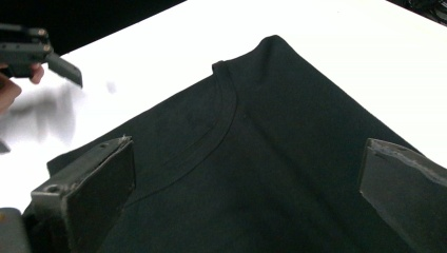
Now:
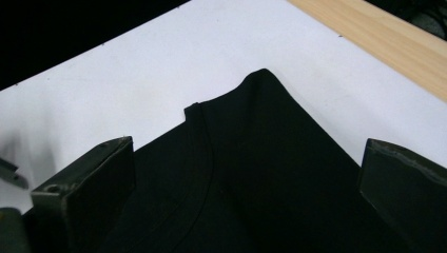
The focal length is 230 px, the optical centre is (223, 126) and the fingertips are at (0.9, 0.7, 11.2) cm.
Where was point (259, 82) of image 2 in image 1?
[271, 46]
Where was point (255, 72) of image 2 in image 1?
[268, 37]
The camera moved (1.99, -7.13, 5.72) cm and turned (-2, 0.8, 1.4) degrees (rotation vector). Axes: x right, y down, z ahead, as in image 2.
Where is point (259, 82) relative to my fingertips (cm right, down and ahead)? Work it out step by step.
Same point in image 1: (271, 46)
Lens distortion: small
Corrected for the turn = (271, 46) rotated by (2, -0.8, -1.4) degrees = (266, 36)
Disparity in y = 36 - 82 = -46 px
Pixels from centre = 36 - 126 = -90 px
Depth = (focal length × move down - pixels from centre × move ahead) / disparity = (230 × (-7.13) - (-90) × 5.72) / (-46) = (-1639.9 - (-514.8)) / (-46) = -1125.1 / (-46) = 24.5 cm
Right of the camera = (x - centre x) × depth / focal length = (259 - 223) × 24.5 / 230 = 3.8 cm
Down from the camera = (y - centre y) × depth / focal length = (82 - 126) × 24.5 / 230 = -4.7 cm
From the fingertips = (right, down, depth) - fingertips = (3.8, -4.7, 24.5) - (0.9, 0.7, 11.2) = (2.9, -5.4, 13.3) cm
Between the fingers? no
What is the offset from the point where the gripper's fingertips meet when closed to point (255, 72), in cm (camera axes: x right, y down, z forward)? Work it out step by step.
Same point in image 1: (268, 37)
Lens distortion: small
Corrected for the turn = (268, 37) rotated by (2, -0.8, -1.4) degrees = (263, 27)
Disparity in y = 27 - 72 = -45 px
Pixels from centre = 27 - 126 = -99 px
Depth = (focal length × move down - pixels from centre × move ahead) / disparity = (230 × (-7.13) - (-99) × 5.72) / (-45) = (-1639.9 - (-566.28)) / (-45) = -1073.62 / (-45) = 23.9 cm
Right of the camera = (x - centre x) × depth / focal length = (255 - 223) × 23.9 / 230 = 3.3 cm
Down from the camera = (y - centre y) × depth / focal length = (72 - 126) × 23.9 / 230 = -5.6 cm
From the fingertips = (right, down, depth) - fingertips = (3.3, -5.6, 23.9) - (0.9, 0.7, 11.2) = (2.4, -6.3, 12.7) cm
Between the fingers? no
